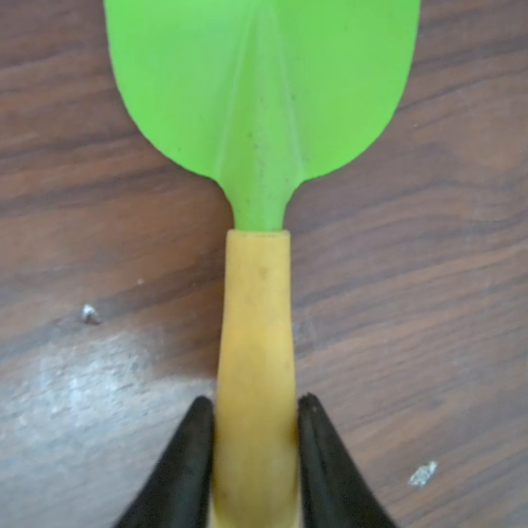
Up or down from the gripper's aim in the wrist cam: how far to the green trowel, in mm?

Around 91 millimeters up, I think.

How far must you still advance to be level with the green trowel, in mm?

That'd be 28 millimeters.

